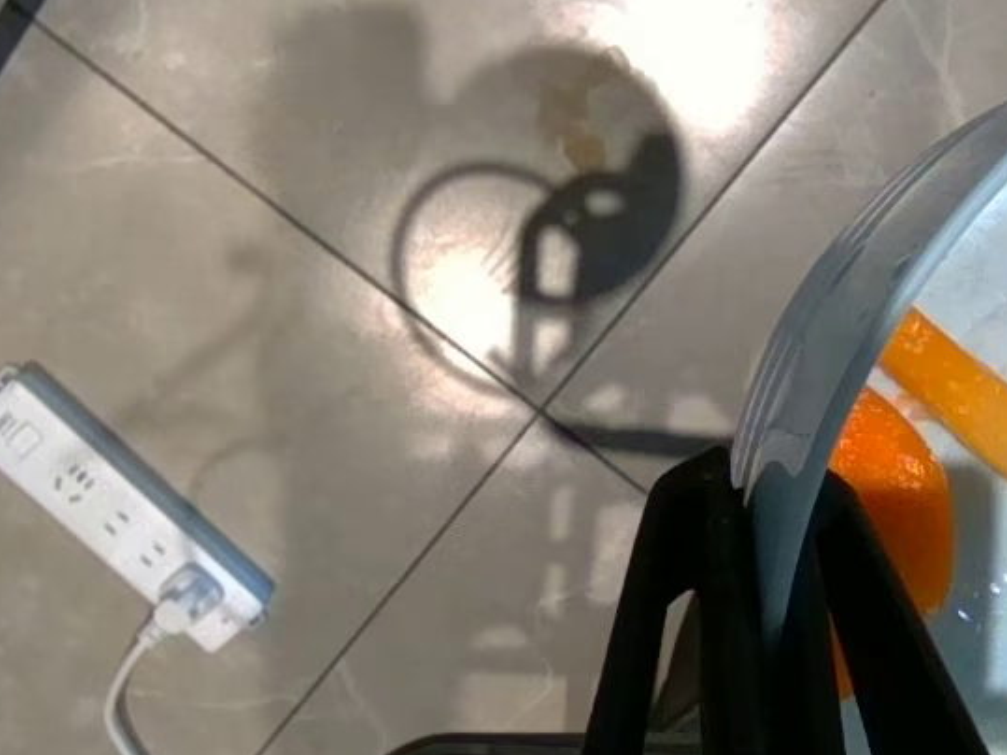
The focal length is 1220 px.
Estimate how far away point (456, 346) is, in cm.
78.7
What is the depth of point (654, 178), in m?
0.755
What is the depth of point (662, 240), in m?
0.770
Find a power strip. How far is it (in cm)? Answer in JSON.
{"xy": [34, 432], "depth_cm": 76.2}
